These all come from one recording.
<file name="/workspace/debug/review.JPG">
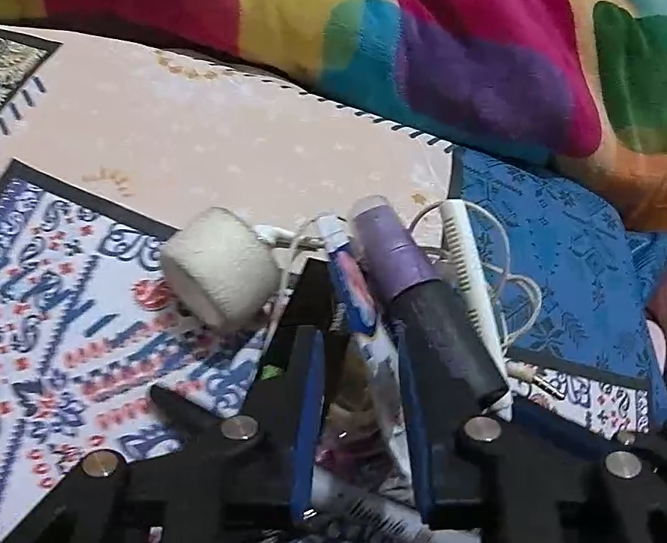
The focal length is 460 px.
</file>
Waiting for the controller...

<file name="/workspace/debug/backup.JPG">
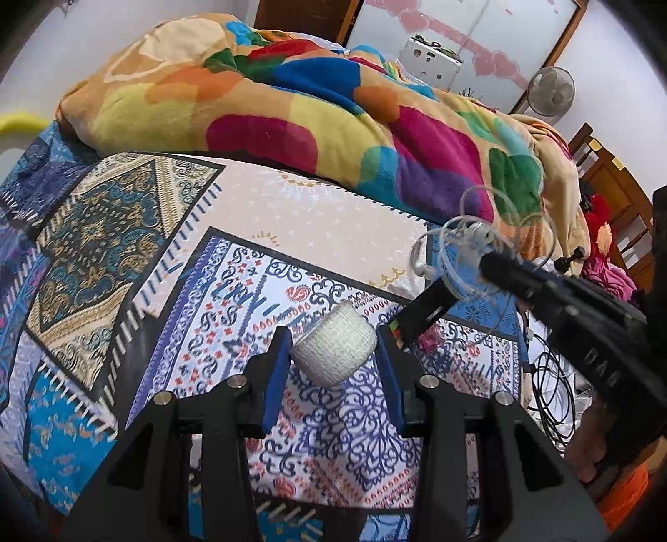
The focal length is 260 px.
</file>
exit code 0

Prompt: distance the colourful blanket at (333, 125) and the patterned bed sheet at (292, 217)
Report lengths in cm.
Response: Approximately 14.5 cm

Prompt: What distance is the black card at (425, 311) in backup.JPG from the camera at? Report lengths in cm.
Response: Approximately 16.1 cm

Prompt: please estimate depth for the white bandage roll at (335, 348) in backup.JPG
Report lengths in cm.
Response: Approximately 10.0 cm

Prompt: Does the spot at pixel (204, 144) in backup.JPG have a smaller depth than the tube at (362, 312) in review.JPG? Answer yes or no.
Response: No

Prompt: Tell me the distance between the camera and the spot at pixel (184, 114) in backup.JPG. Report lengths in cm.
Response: Approximately 23.0 cm

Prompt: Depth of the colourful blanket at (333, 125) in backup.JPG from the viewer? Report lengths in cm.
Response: Approximately 27.7 cm

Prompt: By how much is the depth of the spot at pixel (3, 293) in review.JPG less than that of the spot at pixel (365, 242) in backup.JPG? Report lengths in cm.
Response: 8.9 cm

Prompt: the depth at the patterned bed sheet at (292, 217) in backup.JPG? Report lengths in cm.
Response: Approximately 22.2 cm

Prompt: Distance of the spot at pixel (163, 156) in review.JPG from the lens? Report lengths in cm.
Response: Approximately 18.6 cm

